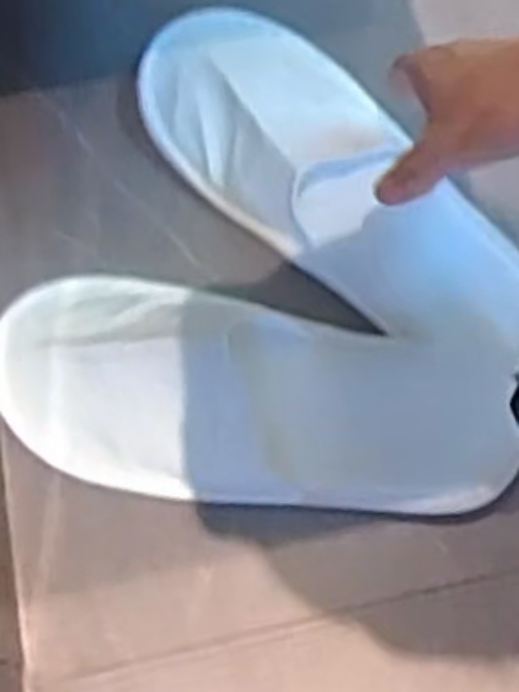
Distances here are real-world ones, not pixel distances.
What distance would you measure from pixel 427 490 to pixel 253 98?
23.4 cm

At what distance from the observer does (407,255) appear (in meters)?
0.648

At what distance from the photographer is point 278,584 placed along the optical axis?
0.605m

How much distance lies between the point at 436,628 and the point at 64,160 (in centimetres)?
34.0

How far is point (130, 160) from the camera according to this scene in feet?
2.279

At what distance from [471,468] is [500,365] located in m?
0.061

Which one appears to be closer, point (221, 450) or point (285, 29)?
point (221, 450)

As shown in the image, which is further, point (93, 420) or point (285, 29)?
point (285, 29)

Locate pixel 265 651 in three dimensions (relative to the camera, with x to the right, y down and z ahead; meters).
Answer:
(0.003, 0.148, 0.600)

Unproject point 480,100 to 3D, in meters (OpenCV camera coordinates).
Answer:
(0.091, -0.100, 0.461)

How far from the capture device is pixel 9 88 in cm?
70.1

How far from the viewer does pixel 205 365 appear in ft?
1.991

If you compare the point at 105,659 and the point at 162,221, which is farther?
the point at 162,221

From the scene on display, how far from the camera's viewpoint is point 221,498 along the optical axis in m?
0.614

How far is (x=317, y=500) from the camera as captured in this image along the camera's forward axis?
61.0cm

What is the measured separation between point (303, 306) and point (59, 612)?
0.649 ft

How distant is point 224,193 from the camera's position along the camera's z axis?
662mm

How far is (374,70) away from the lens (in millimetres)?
706

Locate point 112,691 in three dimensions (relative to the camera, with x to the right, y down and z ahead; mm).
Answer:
(-71, 165, 597)

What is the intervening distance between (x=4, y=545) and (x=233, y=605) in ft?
0.406

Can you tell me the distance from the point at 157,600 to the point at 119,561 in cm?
3.0
